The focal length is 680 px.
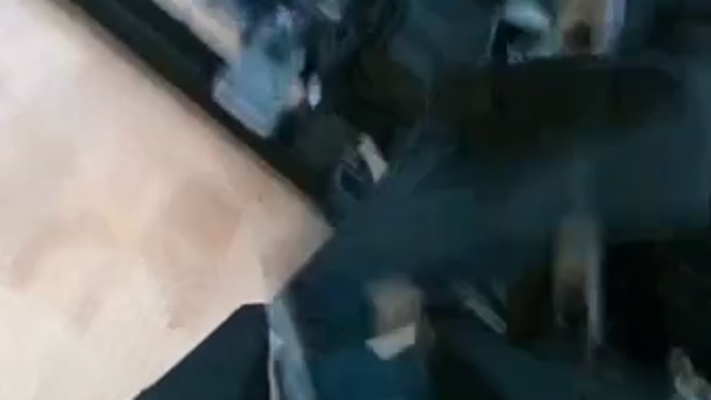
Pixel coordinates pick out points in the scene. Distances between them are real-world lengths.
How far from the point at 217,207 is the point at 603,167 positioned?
0.322 metres

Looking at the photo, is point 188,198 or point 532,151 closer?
point 532,151

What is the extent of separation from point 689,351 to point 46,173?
0.293m

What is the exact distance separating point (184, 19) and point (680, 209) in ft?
1.597

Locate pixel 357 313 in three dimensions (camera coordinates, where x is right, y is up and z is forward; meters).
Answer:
(0.000, -0.017, 0.103)

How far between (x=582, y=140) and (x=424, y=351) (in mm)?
47

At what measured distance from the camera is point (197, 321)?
33.7 cm

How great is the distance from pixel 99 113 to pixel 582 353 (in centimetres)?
32.8

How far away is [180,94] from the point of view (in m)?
0.473

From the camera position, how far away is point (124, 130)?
40.0cm

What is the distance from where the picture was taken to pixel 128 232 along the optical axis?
0.343 m

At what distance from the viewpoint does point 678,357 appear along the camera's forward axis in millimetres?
148

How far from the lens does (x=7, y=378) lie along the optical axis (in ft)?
0.794

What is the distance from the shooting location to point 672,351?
14.8 centimetres

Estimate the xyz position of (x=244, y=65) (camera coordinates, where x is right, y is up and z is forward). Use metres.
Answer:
(-0.090, 0.108, 0.536)

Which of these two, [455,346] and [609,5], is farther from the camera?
[609,5]

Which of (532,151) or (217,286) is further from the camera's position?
(217,286)

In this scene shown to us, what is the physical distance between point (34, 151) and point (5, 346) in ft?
0.398

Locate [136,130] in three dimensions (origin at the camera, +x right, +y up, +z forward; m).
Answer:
(-0.137, 0.044, 0.409)

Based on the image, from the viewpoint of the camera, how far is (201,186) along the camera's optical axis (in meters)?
0.420

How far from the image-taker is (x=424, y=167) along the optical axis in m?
0.131

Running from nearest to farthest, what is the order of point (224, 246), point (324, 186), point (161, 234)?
point (161, 234), point (224, 246), point (324, 186)

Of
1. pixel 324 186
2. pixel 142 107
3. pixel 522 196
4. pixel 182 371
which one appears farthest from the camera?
pixel 324 186
